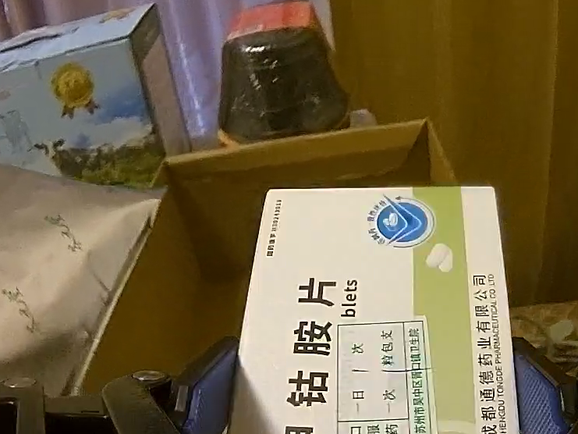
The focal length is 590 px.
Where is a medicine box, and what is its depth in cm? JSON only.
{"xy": [381, 339], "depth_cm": 13.1}
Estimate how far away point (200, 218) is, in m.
0.463
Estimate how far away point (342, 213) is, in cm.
15.5
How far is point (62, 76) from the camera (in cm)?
50.3
